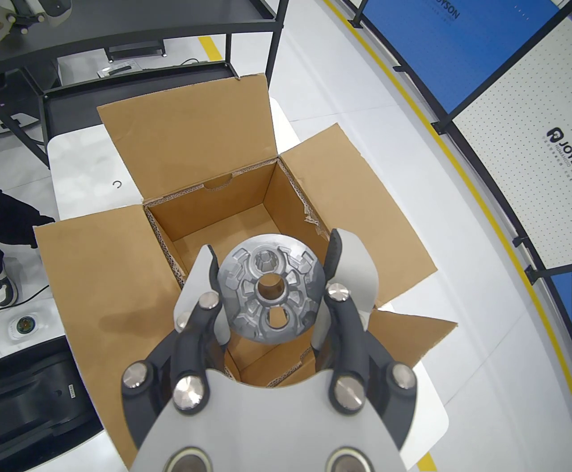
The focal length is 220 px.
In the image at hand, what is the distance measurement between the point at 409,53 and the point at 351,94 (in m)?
0.931

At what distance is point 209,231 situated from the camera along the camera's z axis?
1.522 feet

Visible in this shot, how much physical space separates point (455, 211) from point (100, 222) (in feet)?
6.936

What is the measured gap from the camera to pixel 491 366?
1282mm

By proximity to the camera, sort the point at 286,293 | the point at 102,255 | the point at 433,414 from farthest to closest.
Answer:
the point at 433,414 → the point at 102,255 → the point at 286,293

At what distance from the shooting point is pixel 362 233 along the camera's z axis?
0.358 metres

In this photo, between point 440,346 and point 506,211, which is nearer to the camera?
point 440,346

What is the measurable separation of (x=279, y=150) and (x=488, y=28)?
224.6 centimetres

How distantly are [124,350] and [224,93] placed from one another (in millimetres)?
332

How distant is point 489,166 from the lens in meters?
1.776

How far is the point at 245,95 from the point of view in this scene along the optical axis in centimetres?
30.2

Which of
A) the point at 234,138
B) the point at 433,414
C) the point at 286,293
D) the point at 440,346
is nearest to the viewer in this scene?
the point at 286,293

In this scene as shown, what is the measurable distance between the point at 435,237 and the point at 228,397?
1813 mm

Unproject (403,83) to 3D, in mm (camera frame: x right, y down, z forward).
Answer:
(1244, -1579, 2091)

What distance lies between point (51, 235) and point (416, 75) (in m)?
2.888

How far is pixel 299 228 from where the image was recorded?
1.384ft

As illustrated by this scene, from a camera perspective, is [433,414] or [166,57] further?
[166,57]

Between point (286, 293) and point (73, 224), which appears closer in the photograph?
point (286, 293)

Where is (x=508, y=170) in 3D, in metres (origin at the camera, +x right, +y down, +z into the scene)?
(1.879, -0.556, 1.659)

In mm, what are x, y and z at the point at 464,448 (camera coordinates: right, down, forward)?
(1011, 1165, 1078)

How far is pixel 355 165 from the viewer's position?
376 millimetres

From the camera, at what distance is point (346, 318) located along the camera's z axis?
0.259 feet

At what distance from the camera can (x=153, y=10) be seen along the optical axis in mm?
514
